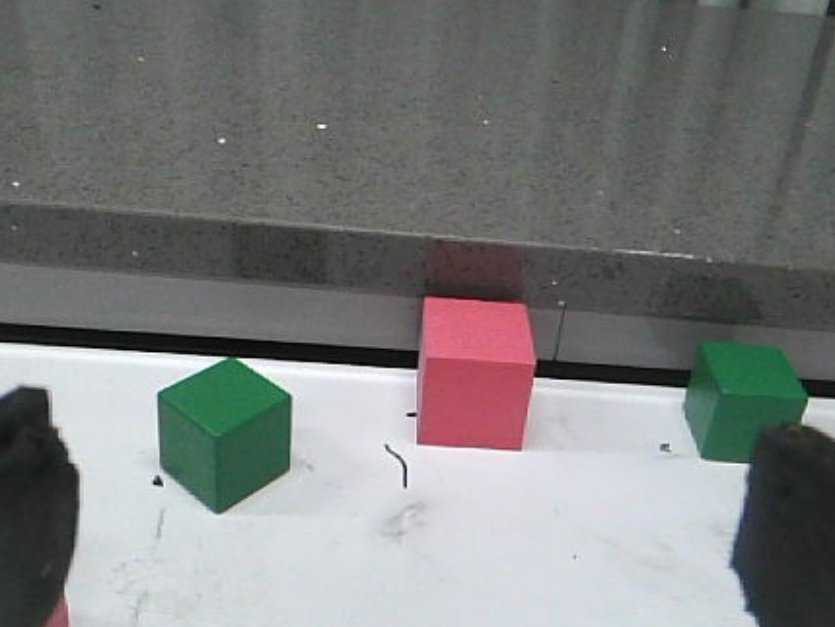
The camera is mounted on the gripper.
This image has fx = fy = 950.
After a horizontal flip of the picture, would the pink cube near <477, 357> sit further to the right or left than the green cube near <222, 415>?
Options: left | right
left
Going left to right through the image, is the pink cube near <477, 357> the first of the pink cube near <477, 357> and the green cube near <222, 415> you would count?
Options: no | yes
no
